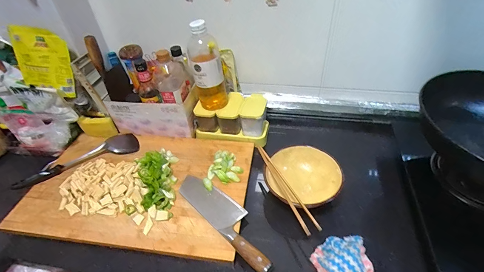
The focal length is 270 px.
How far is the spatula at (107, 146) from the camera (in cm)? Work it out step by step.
Edge pixels: (12, 184), (139, 143)
Real span ≈ 38.1 cm
Apparent span = √((139 - 12)² + (184 - 143)²) = 133 px
Depth = focal length · real span / apparent span = 270 · 38.1 / 133 = 77.3 cm
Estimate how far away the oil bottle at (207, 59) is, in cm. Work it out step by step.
Edge pixels: (195, 20), (215, 110)
Real span ≈ 25.4 cm
Apparent span = √((215 - 195)² + (110 - 20)²) = 92 px
Depth = focal length · real span / apparent span = 270 · 25.4 / 92 = 74.5 cm
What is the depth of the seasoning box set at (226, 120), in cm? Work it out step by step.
Edge pixels: (194, 121), (268, 121)
Real span ≈ 22.0 cm
Apparent span = 268 - 194 = 74 px
Depth = focal length · real span / apparent span = 270 · 22.0 / 74 = 80.3 cm
